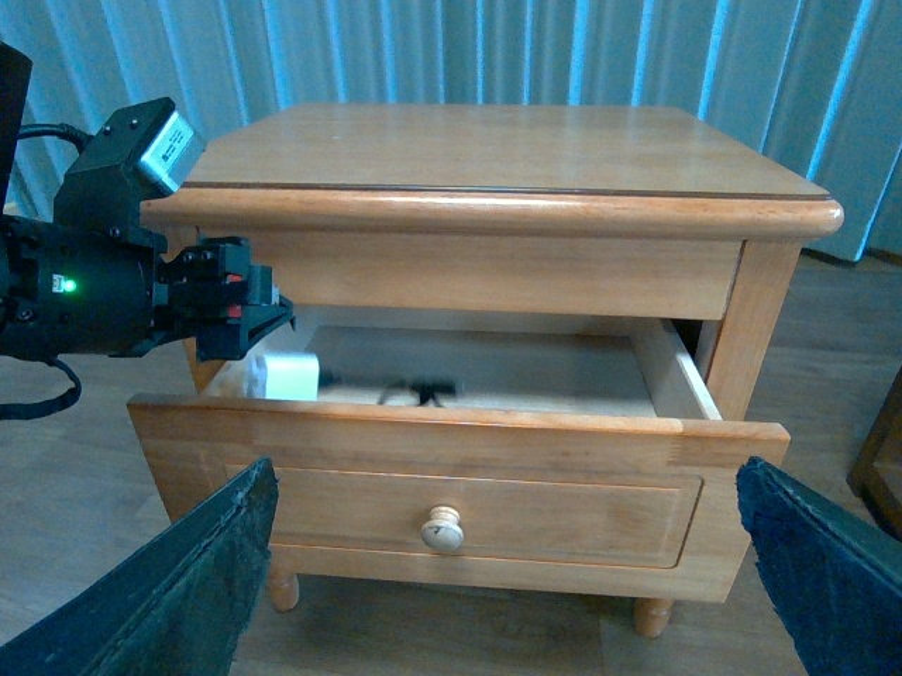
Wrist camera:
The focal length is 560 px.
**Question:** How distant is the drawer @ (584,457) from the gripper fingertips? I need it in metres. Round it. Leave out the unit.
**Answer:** 0.22

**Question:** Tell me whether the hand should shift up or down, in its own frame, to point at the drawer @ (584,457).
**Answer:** down

